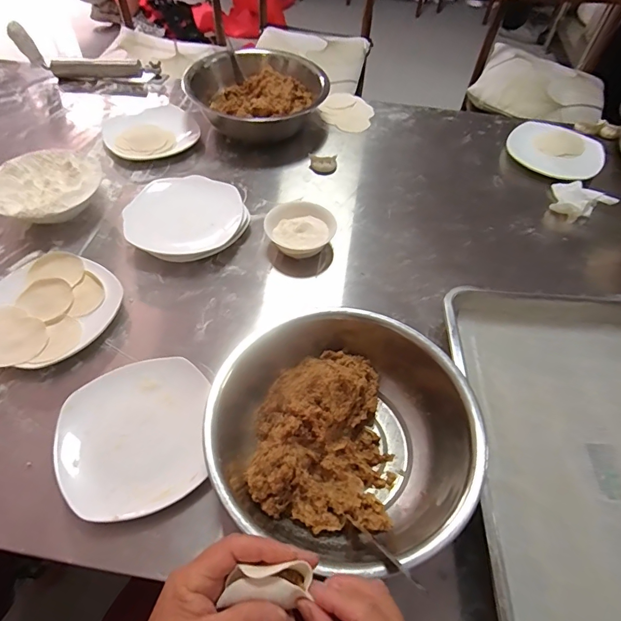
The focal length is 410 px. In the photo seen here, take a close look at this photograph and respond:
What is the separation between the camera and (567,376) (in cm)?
55.7

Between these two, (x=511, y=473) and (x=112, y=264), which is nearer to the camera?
(x=511, y=473)

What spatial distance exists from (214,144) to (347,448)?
707mm

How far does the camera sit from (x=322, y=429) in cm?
41.5

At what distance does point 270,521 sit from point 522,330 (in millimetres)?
426

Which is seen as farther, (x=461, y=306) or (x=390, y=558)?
(x=461, y=306)

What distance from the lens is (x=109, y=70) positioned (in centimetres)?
95.8

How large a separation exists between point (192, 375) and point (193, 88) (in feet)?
2.046

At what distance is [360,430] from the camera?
481 millimetres

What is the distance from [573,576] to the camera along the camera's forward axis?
40.7 cm

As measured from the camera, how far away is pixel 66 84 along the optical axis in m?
0.949

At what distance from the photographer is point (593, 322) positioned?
59.1 centimetres

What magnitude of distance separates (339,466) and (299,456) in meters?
0.050

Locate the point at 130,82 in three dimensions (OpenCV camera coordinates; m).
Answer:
(-0.412, -0.519, 0.960)

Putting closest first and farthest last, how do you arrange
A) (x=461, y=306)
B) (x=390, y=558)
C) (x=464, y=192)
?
(x=390, y=558)
(x=461, y=306)
(x=464, y=192)

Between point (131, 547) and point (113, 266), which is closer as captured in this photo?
point (131, 547)

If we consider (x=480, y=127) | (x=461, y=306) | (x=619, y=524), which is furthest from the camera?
(x=480, y=127)

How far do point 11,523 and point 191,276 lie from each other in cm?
37.1

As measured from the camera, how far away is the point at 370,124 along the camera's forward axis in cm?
90.3

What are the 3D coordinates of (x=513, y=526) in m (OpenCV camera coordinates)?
(0.214, 0.229, 0.427)

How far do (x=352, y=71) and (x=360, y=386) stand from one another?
1137mm

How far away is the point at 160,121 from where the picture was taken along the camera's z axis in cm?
84.4

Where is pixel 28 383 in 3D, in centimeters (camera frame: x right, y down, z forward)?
(-35.4, 9.2, 50.6)
